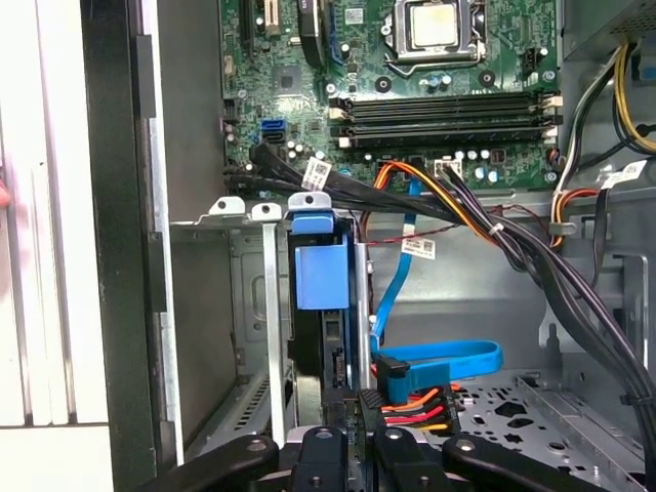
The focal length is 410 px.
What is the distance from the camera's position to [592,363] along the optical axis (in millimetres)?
269

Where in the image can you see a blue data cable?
(441, 360)

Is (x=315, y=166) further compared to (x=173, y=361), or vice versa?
(x=315, y=166)

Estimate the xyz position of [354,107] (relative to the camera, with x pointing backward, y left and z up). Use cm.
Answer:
(-29.5, -2.0, 10.5)

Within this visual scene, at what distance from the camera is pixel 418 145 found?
0.291m

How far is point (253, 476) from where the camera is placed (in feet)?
0.317

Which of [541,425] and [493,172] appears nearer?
[541,425]

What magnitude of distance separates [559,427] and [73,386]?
0.375m

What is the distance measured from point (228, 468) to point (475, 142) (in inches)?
10.60

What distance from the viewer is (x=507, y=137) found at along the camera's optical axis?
0.941 ft

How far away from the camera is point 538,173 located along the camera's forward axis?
29.6 cm

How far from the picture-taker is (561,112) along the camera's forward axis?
29.8cm

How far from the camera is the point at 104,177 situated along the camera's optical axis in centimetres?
15.4

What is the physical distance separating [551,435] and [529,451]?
27 mm

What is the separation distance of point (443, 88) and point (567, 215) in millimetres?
125

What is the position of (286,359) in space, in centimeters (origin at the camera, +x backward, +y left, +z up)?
(-17.6, 1.7, -4.6)

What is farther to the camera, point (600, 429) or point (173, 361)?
point (600, 429)

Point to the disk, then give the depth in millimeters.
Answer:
[313, 273], 167 millimeters

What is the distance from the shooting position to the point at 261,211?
6.56 inches
